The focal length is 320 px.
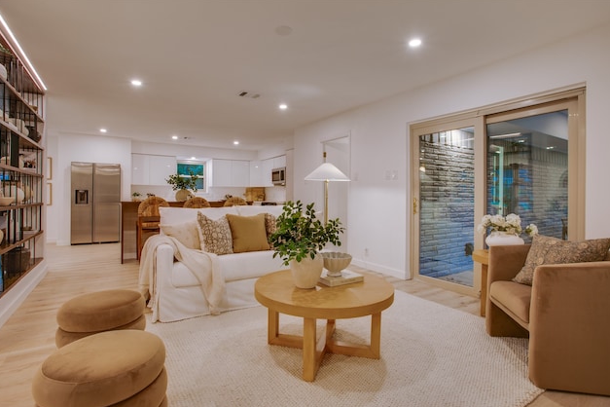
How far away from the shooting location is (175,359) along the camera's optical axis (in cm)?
210

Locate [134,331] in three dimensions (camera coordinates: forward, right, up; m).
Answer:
(1.43, -0.76, -0.57)

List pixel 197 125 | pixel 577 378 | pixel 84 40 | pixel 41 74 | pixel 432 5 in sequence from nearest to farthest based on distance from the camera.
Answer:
1. pixel 577 378
2. pixel 432 5
3. pixel 84 40
4. pixel 41 74
5. pixel 197 125

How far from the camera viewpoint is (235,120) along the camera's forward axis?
18.8 feet

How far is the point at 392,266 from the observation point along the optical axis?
4.32 m

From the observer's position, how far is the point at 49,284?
12.7 ft

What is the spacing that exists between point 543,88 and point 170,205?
5.30 m

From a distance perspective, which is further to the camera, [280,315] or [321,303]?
[280,315]

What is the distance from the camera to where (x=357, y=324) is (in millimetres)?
2655

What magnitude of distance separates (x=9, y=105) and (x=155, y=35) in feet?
6.26

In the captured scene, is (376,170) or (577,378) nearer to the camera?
(577,378)

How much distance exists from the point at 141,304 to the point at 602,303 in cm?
253

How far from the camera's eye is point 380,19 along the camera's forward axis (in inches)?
97.5

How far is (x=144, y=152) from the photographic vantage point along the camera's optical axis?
25.9ft

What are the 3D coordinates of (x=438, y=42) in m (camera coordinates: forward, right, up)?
(2.81, 1.16, 1.40)

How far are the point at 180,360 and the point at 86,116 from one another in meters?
5.10

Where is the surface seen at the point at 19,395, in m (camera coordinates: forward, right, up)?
(1.73, -1.53, -1.03)

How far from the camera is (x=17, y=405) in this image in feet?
5.41

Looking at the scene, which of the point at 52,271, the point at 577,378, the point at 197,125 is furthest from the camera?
the point at 197,125

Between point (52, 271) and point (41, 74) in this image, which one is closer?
point (41, 74)

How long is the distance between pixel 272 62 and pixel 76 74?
224 centimetres

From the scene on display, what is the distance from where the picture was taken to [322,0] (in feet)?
7.32

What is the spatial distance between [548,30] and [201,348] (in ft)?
11.9
